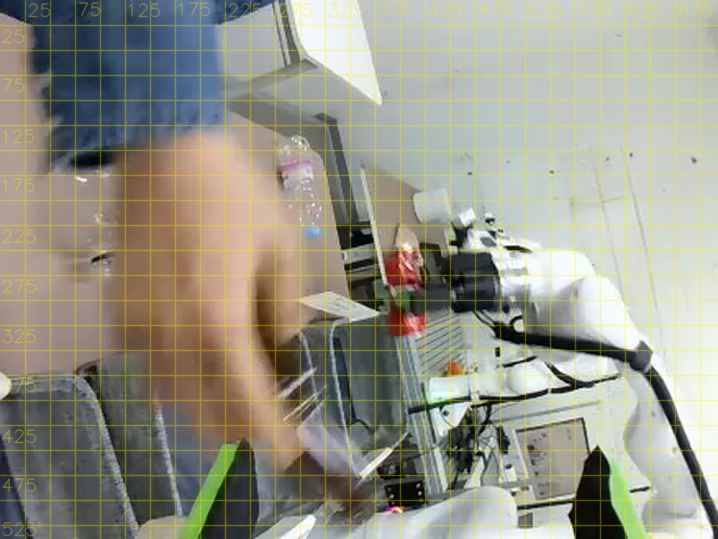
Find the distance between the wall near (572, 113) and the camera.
Roughly 2.87 meters.

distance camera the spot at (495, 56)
I'd estimate 2.86 meters.

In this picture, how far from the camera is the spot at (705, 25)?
Roughly 2.57 meters.

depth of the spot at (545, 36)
It's roughly 2.70 meters from the lens.

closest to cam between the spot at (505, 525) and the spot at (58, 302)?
Closer: the spot at (58, 302)

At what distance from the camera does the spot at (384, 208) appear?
Around 2.13 meters.

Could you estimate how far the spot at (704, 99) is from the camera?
Estimated at 2.62 meters.

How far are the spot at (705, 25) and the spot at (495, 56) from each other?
Around 1.16 meters, point to point.

